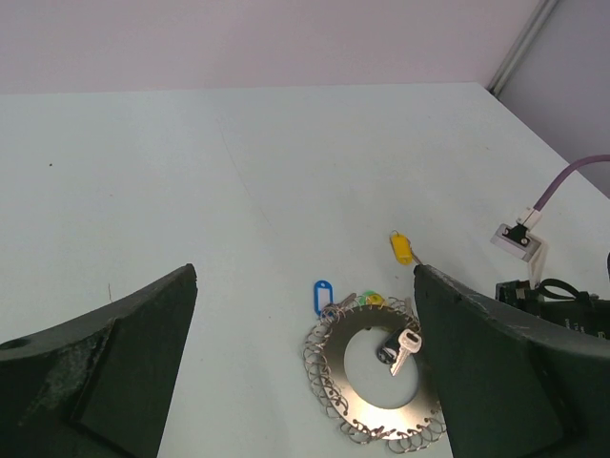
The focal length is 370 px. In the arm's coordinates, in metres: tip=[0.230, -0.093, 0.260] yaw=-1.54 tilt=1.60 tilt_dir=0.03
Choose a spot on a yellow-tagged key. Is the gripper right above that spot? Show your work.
Yellow-tagged key: pixel (401, 245)
Where the gripper would land: (256, 428)
Gap right in the picture ≈ 0.177 m
Gap up in the picture ≈ 0.232 m
Picture right, in the arm's axes = (cos(yaw), sin(yaw)) = (cos(-1.54), sin(-1.54)) = (0.031, -1.000)
Picture up, in the arm's axes = (-sin(yaw), cos(yaw)) = (1.000, 0.031)
Move = gap right × picture right + gap up × picture up = 0.177 × (0.031, -1.000) + 0.232 × (1.000, 0.031) = (0.237, -0.170) m
Target = tip + move = (0.230, -0.093) + (0.237, -0.170) = (0.467, -0.263) m
Length of the move = √(0.237² + (-0.170)²) = 0.292 m
Lined up (within 0.02 m)? 0.292 ≥ 0.02, so no
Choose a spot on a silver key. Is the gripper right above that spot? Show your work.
Silver key: pixel (410, 341)
Where the gripper would land: (256, 428)
Gap right in the picture ≈ 0.162 m
Gap up in the picture ≈ 0.093 m
Picture right, in the arm's axes = (cos(yaw), sin(yaw)) = (cos(-1.54), sin(-1.54)) = (0.031, -1.000)
Picture up, in the arm's axes = (-sin(yaw), cos(yaw)) = (1.000, 0.031)
Move = gap right × picture right + gap up × picture up = 0.162 × (0.031, -1.000) + 0.093 × (1.000, 0.031) = (0.098, -0.159) m
Target = tip + move = (0.230, -0.093) + (0.098, -0.159) = (0.328, -0.252) m
Length of the move = √(0.098² + (-0.159)²) = 0.187 m
Lined up (within 0.02 m)? 0.187 ≥ 0.02, so no
